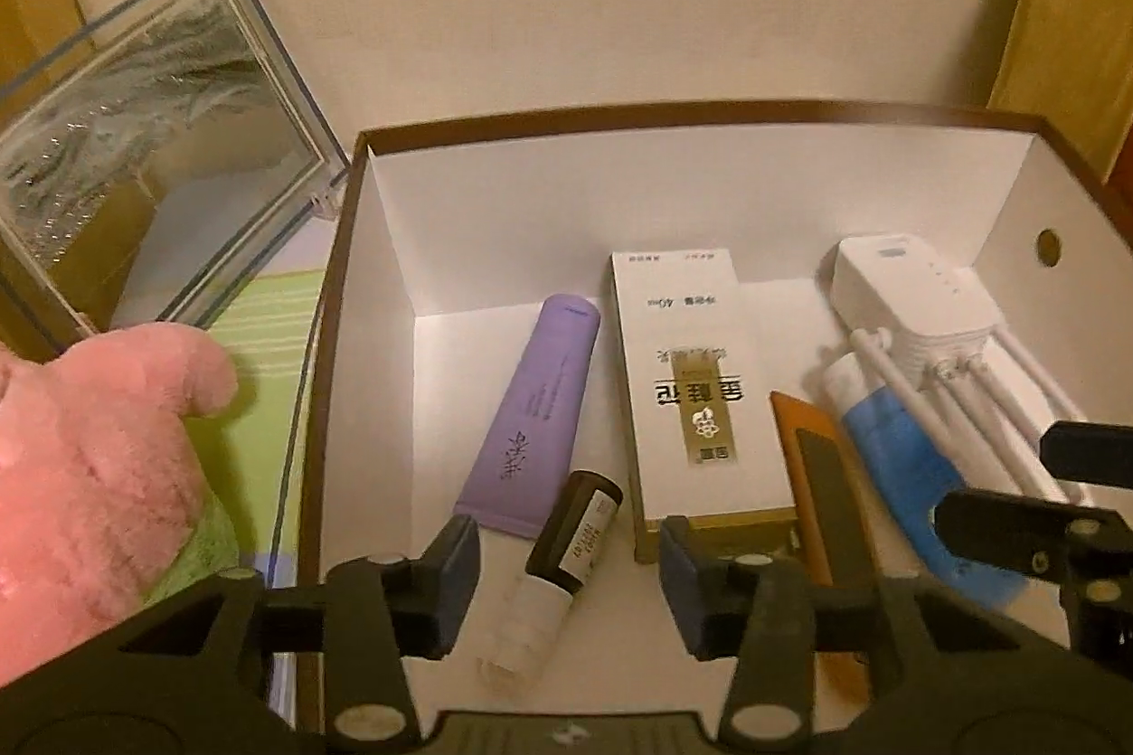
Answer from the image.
Which way does the pink starfish plush travel if it's shoved inward, toward the photo's middle, left or right?
right

Listing the purple tube and the pink starfish plush by position from left to right, someone accidentally reversed the order. Which ended up first, the purple tube or the pink starfish plush?
the purple tube

